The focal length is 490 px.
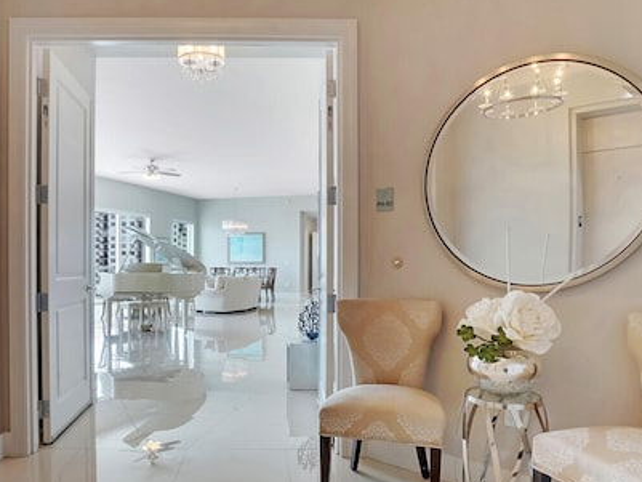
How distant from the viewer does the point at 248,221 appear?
1419cm

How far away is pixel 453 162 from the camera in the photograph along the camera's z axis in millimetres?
2493

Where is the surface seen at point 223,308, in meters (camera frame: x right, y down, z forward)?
(-1.97, 1.36, 9.51)

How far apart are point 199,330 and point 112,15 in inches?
214

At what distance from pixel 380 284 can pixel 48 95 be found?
7.01ft

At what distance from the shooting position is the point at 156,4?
264 cm

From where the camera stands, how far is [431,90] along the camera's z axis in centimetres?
258

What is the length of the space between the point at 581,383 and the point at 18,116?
3014 mm

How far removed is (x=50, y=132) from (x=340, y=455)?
2460 mm

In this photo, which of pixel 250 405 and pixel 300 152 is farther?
pixel 300 152

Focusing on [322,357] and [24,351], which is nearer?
[24,351]

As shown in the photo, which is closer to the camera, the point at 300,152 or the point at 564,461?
the point at 564,461

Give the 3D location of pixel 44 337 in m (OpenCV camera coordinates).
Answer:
(-1.56, 0.54, 2.56)

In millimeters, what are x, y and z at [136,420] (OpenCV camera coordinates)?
(-1256, 1223, 3118)

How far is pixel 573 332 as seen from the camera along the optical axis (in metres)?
2.16

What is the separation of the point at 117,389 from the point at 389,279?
262 centimetres

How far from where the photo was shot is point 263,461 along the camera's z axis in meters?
2.51

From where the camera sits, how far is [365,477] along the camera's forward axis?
238 cm

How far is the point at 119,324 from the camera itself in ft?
23.2

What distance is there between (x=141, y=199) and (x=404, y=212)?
406 inches

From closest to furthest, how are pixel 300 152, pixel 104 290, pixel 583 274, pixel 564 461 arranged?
pixel 564 461, pixel 583 274, pixel 104 290, pixel 300 152

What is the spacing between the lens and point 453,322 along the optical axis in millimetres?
2442

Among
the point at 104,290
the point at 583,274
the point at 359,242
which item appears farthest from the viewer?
the point at 104,290
